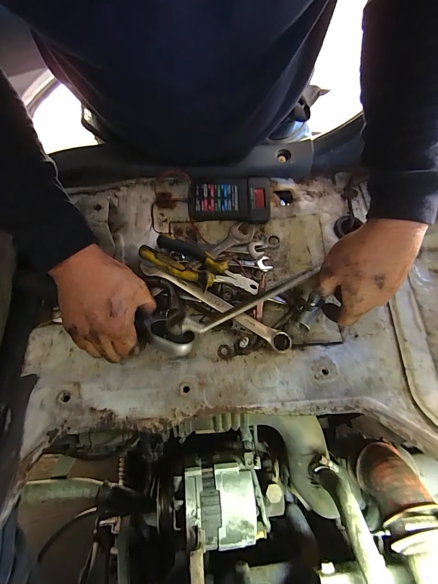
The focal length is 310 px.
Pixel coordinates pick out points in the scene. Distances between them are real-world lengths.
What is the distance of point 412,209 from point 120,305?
11.89 inches

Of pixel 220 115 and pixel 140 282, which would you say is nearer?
pixel 220 115

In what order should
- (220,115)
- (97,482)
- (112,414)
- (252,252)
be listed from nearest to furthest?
(220,115)
(112,414)
(252,252)
(97,482)

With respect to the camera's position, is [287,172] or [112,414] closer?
[112,414]

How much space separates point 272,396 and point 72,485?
55.0 centimetres

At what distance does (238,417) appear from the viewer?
0.473 m

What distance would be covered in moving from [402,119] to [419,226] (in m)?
0.102

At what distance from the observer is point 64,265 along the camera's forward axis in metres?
0.313

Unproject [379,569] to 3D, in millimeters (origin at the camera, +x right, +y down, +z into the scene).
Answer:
(171, 295, 327)

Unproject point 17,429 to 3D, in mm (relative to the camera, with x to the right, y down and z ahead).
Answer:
(-220, 150, 334)

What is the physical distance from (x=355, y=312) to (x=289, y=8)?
277mm

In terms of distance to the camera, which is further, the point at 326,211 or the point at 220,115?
the point at 326,211

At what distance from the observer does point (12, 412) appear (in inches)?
13.49

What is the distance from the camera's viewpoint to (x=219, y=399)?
1.198 feet

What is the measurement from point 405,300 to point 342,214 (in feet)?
0.515

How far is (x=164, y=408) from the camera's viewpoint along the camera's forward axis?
0.354 meters

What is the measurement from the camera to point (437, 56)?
10.33 inches

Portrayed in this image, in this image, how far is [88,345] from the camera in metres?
0.343

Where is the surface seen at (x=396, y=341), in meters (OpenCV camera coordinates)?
(0.232, 0.064, 0.402)

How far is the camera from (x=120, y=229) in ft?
1.416

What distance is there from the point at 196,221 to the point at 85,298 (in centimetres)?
21.4

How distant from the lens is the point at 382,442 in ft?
1.409

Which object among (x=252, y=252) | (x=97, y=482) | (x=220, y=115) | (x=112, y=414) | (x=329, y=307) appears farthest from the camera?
(x=97, y=482)
